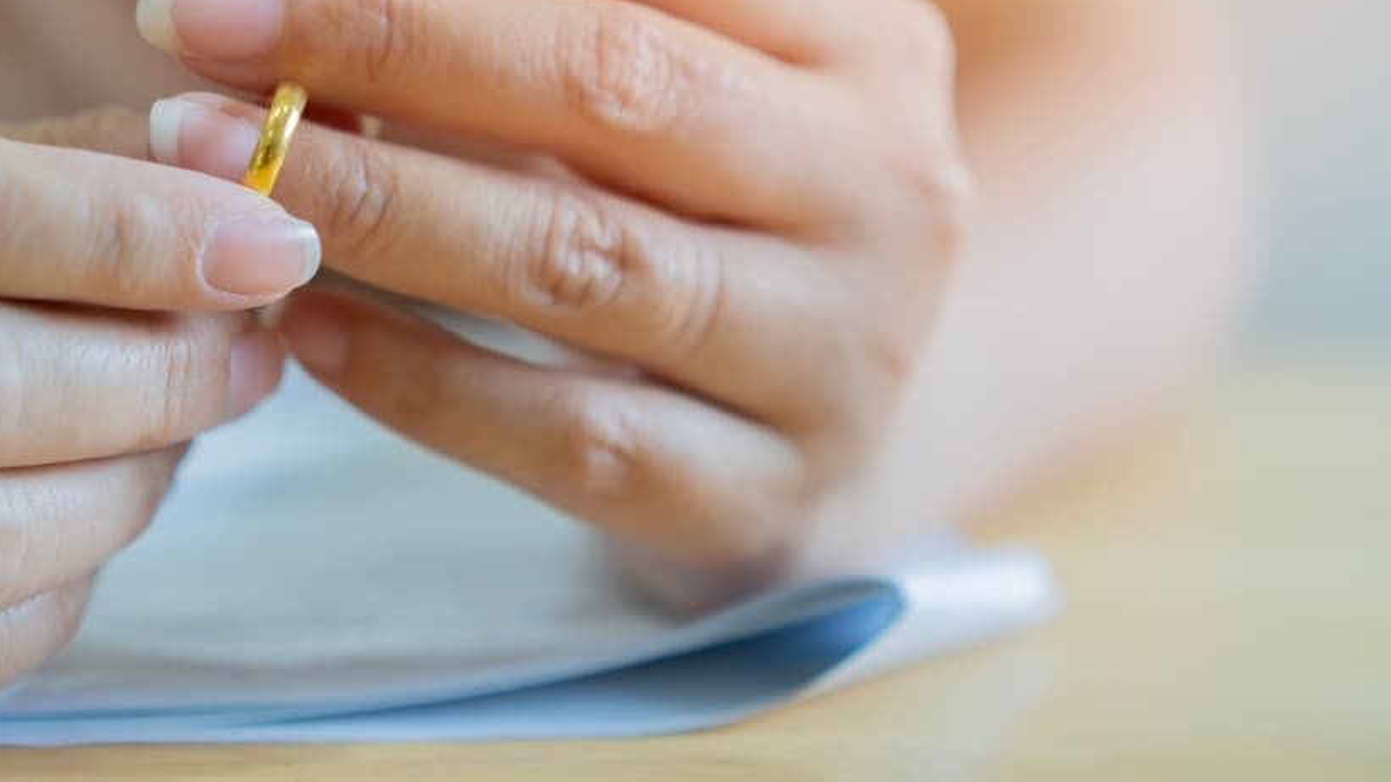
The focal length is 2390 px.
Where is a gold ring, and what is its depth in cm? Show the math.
Location: (275, 137)
Edges: (255, 189), (295, 85)
Size in the image = sqrt((295 - 255)^2 + (189 - 85)^2) = 111 px
True size: about 1.3 cm
Distance from the camera = focal length * true size / size in the image = 2390 * 1.3 / 111 = 28.0 cm
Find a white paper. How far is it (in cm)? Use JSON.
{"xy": [437, 607], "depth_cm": 31.6}
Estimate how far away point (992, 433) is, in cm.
39.3
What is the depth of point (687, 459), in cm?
30.5
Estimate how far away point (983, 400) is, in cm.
39.1
